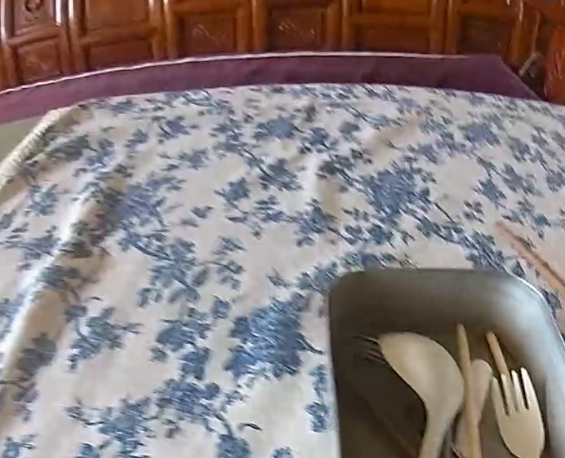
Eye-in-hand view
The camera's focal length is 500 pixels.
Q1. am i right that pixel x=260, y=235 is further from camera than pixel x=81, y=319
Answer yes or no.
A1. Yes

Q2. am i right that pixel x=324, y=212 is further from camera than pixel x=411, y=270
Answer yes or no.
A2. Yes

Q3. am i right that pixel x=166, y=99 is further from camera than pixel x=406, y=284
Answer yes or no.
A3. Yes

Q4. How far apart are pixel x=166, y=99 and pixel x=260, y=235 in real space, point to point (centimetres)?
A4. Approx. 34.7 centimetres

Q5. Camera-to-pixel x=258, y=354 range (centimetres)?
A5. Approx. 29.0 centimetres

